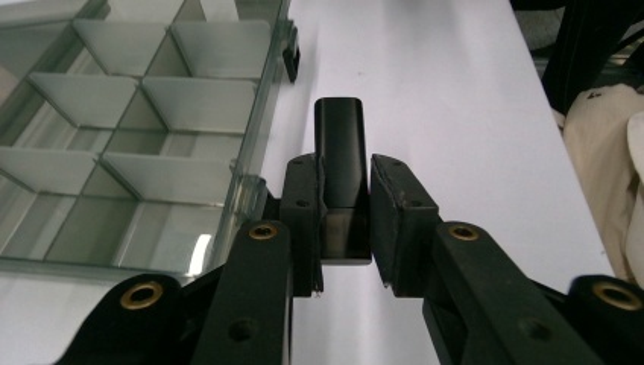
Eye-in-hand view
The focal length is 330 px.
- Ranking the spot at column 576, row 155 and the spot at column 312, row 306 by distance from the camera, which comes out farther?
- the spot at column 576, row 155
- Depth estimate for the spot at column 454, row 169, please.
- 187 millimeters
- Give me the depth of the spot at column 145, row 32.
- 201 millimeters
- What's the depth to the spot at column 84, row 93?
- 182 millimeters
- Between the spot at column 392, row 209 and the spot at column 286, row 79, how much farther out is the latter?
- 149 millimeters
